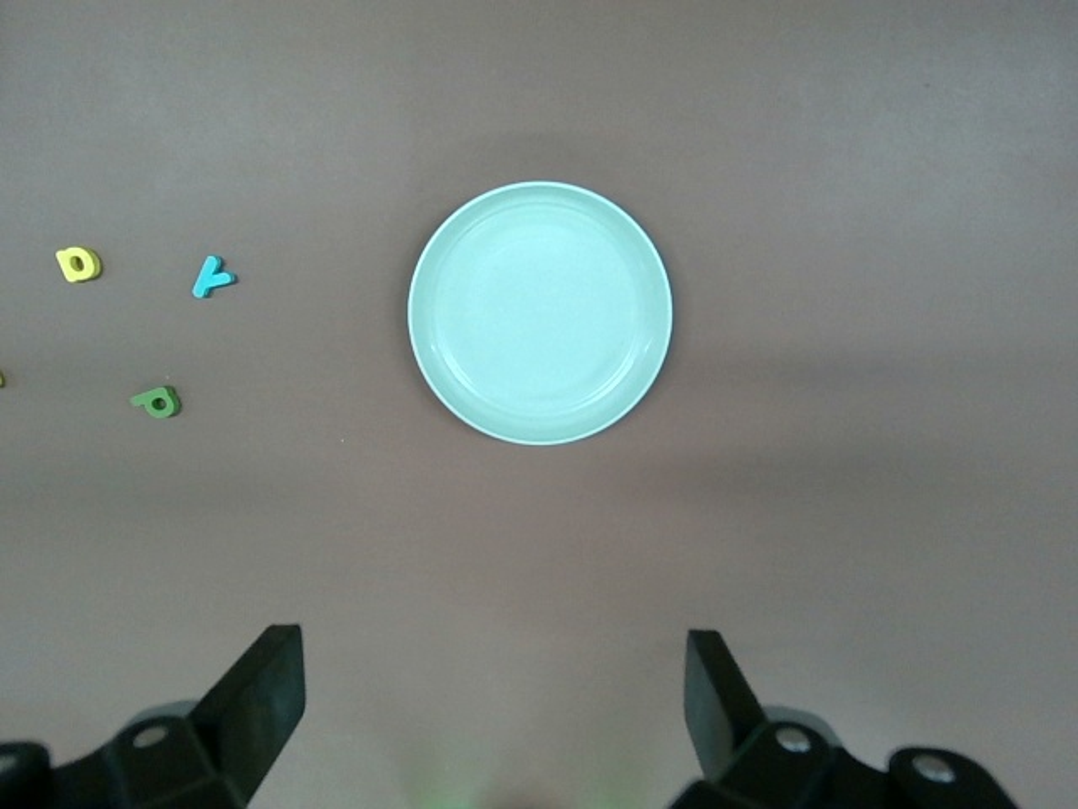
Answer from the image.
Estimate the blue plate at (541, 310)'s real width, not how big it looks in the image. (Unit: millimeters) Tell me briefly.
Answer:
Probably around 197 mm.
